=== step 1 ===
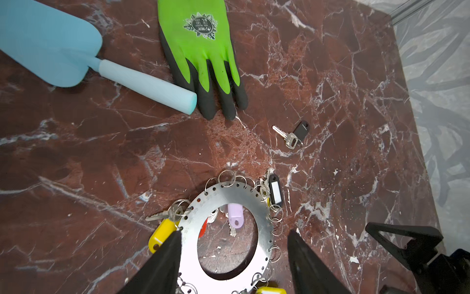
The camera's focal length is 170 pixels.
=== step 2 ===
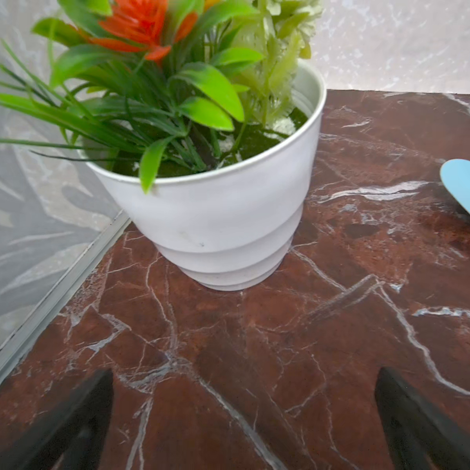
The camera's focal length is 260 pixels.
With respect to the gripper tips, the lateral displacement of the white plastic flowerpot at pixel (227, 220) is 0.6 cm left.
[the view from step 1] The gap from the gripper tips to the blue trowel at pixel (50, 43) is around 23.7 cm.
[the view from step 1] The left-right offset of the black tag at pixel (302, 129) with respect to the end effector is 12.6 cm right.
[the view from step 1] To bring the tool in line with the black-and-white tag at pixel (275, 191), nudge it right.
